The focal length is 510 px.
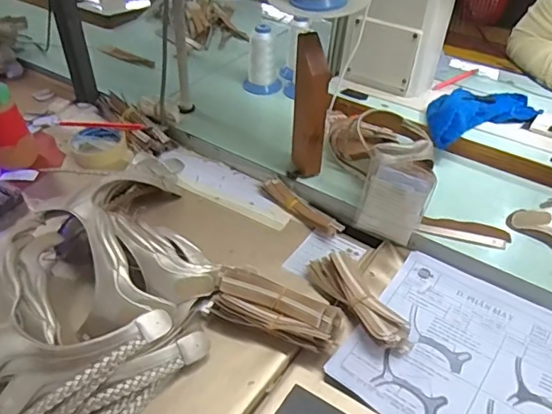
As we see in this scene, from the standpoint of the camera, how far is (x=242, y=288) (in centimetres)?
56.7

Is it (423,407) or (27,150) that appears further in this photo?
(27,150)

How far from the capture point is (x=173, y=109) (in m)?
0.833

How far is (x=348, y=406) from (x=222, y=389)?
5.00 inches

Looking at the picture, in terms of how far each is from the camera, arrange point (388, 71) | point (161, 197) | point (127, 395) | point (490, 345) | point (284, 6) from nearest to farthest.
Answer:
point (127, 395) → point (490, 345) → point (284, 6) → point (161, 197) → point (388, 71)

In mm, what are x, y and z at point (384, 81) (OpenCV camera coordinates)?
(183, -212, 861)

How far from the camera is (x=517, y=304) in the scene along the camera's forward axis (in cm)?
58.8

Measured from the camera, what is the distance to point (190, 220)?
0.695 m

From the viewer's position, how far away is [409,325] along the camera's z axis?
0.575 meters

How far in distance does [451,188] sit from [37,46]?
2.877ft

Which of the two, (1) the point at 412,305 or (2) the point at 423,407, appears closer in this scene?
(2) the point at 423,407

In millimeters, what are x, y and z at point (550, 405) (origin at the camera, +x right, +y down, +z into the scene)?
(268, 195, 500)

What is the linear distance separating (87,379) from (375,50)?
65.9cm

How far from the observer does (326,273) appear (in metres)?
0.607

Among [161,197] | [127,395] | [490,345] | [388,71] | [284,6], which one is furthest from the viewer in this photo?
[388,71]

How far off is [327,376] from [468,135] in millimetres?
433

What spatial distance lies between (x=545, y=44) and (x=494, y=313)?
2.057 ft

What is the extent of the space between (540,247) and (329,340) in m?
0.296

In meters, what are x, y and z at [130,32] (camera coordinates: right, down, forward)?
(-0.328, -0.394, 1.151)

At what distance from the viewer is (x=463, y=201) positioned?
69.4 centimetres

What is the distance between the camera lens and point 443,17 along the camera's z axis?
824 mm

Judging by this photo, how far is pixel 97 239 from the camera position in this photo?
22.62 inches
